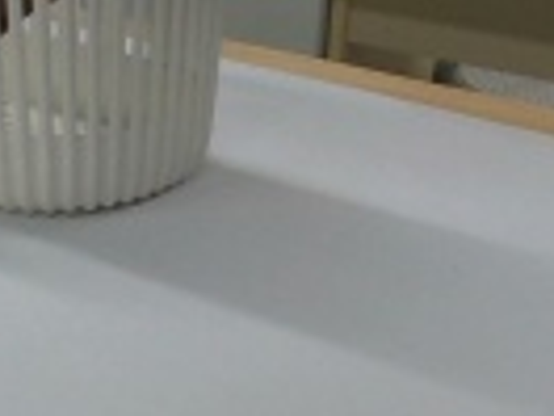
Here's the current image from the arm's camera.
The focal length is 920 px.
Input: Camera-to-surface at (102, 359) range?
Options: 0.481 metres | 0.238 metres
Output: 0.238 metres
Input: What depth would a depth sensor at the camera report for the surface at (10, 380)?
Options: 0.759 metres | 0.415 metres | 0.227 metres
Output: 0.227 metres
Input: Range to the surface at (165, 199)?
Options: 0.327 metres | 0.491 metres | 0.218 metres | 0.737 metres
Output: 0.327 metres
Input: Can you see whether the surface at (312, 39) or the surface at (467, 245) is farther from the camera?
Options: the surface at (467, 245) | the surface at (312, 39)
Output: the surface at (312, 39)
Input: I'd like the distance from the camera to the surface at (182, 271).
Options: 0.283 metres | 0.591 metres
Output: 0.283 metres
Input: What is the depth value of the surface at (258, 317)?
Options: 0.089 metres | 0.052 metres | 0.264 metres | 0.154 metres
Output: 0.264 metres
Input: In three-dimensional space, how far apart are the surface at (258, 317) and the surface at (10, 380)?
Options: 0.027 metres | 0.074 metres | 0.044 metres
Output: 0.074 metres
